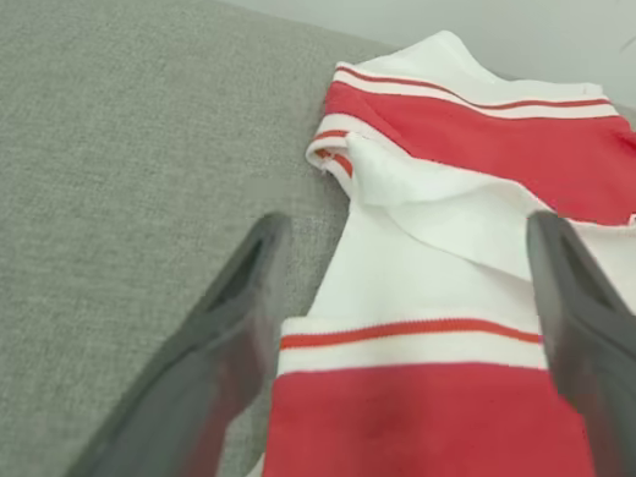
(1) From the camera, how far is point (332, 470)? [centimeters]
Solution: 14.0 cm
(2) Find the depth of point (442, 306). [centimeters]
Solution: 16.5 cm
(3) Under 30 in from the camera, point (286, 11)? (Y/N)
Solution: Y
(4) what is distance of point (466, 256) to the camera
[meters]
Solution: 0.177 m
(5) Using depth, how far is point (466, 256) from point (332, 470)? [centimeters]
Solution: 7.2 cm
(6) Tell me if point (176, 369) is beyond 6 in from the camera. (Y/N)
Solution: N
